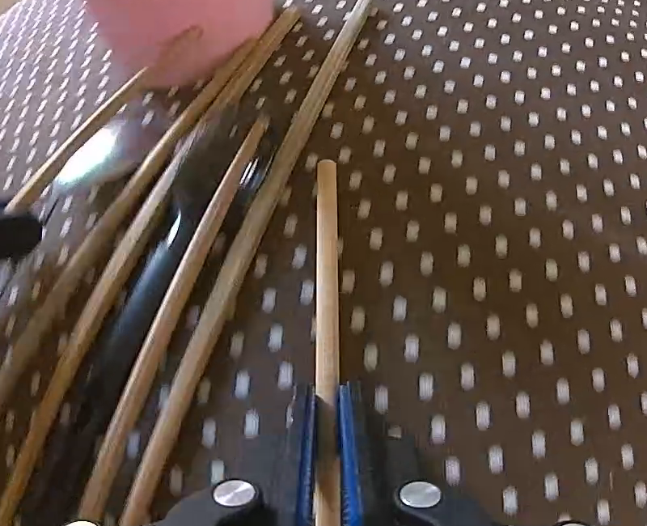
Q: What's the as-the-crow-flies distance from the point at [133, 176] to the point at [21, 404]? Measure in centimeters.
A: About 8.9 centimeters apart.
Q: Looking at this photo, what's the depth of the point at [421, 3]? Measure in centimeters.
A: It's 20.0 centimeters away.
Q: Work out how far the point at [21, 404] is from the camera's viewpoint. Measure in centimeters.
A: Roughly 13.3 centimeters from the viewpoint.
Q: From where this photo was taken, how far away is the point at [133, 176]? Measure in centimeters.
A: Estimated at 17.0 centimeters.
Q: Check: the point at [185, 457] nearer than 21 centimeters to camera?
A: yep
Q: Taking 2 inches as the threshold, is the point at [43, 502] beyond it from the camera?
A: yep
